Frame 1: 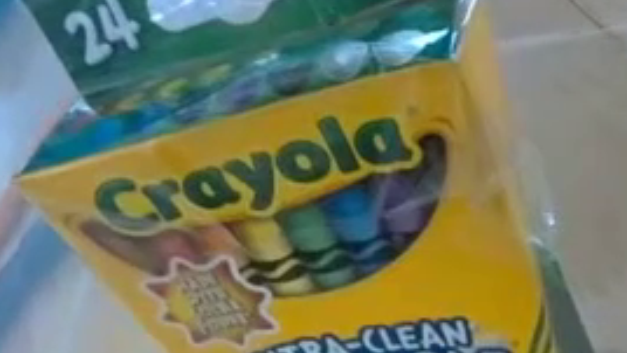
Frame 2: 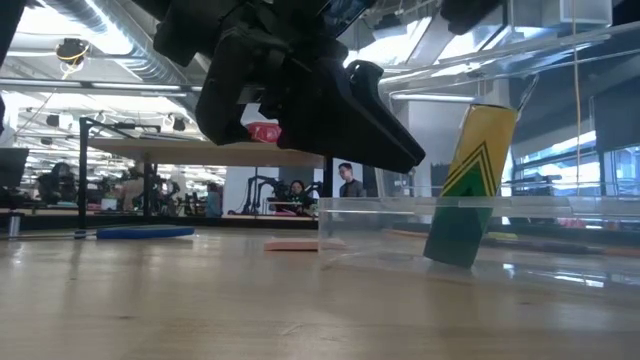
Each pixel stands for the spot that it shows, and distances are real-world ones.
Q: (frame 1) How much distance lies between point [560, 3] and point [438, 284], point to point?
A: 15.9 cm
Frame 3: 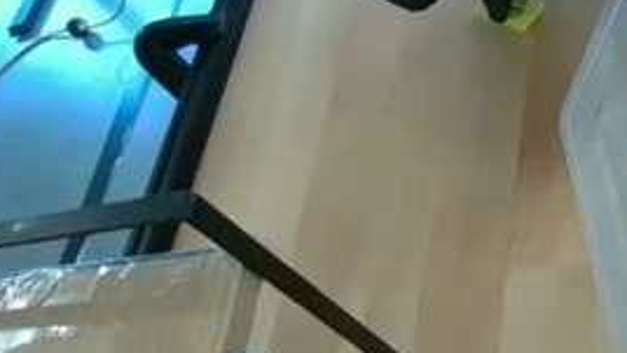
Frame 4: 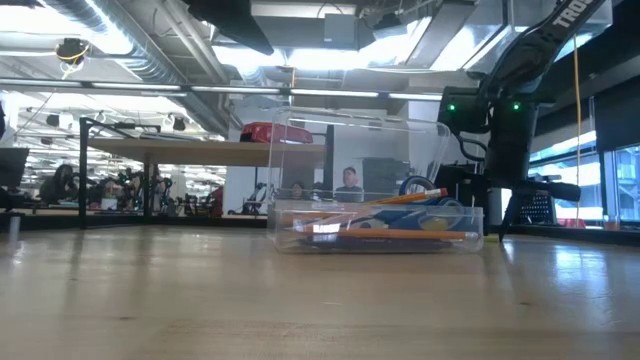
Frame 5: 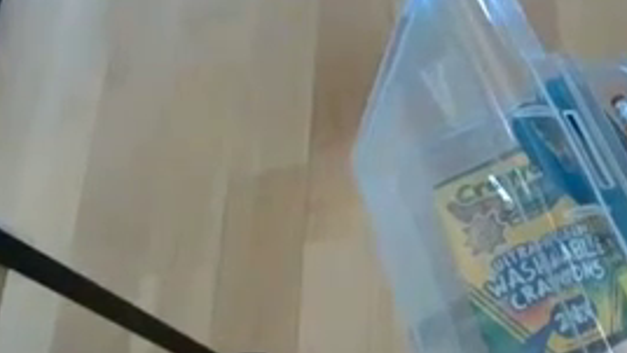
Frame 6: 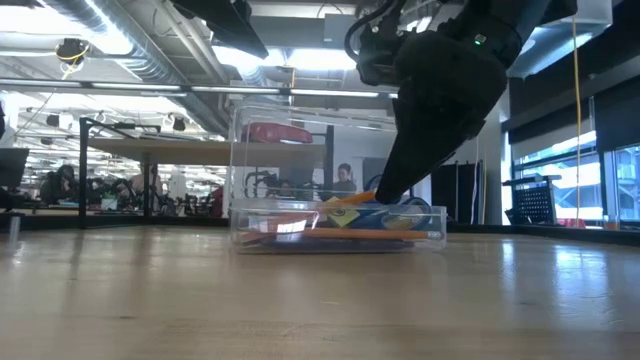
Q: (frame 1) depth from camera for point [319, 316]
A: 13.2 cm
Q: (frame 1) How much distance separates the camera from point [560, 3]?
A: 25.0 cm
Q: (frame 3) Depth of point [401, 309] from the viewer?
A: 40.9 cm
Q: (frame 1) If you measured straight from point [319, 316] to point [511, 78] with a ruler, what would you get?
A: 13.7 cm
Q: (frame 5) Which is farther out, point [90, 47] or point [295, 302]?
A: Point [90, 47]
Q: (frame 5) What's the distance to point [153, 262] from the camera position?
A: 43.0 cm
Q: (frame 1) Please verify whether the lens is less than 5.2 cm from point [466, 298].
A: Nope
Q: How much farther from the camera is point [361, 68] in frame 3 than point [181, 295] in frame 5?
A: 12.6 cm
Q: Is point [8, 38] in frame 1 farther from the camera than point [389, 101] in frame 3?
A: Nope
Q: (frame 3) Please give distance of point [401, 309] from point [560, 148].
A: 12.7 cm
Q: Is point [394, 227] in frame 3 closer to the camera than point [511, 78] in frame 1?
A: Nope
